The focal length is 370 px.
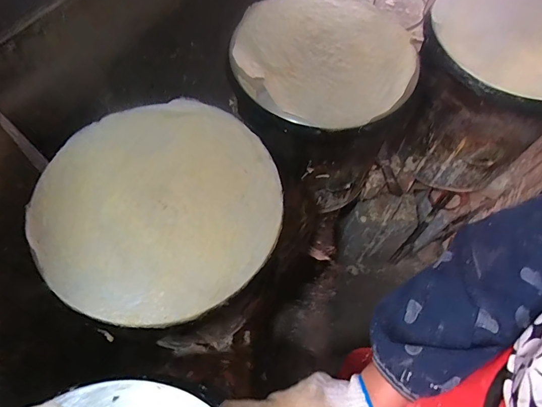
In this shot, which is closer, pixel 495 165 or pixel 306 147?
pixel 306 147

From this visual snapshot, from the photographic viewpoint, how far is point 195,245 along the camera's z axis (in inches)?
21.95

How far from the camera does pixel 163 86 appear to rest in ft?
3.27

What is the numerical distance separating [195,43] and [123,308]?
2.591 ft

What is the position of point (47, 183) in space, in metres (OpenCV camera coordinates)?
(-0.361, -0.032, 0.608)

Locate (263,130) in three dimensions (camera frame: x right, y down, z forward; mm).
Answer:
(-15, -149, 766)

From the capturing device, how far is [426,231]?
130.9cm

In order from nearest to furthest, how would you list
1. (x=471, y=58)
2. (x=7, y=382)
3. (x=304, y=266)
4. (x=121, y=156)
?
(x=121, y=156) < (x=7, y=382) < (x=471, y=58) < (x=304, y=266)

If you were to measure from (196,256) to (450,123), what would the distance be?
0.70 metres

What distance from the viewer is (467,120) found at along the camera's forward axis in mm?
865

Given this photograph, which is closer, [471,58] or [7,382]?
[7,382]

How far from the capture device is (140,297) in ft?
1.71

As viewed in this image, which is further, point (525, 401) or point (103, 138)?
point (103, 138)

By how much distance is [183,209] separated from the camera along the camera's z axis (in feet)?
1.91

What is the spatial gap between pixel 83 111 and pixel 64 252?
0.43 meters

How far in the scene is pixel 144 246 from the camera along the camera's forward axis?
1.775 feet

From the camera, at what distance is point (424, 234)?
133.1 cm

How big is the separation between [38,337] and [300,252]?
754 millimetres

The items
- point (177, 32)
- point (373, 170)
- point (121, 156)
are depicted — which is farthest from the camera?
point (373, 170)

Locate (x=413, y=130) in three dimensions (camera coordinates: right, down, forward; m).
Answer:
(0.375, -0.191, 0.976)

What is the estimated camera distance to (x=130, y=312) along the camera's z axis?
0.51m

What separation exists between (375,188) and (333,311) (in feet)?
1.81

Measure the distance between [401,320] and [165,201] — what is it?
1.234 ft
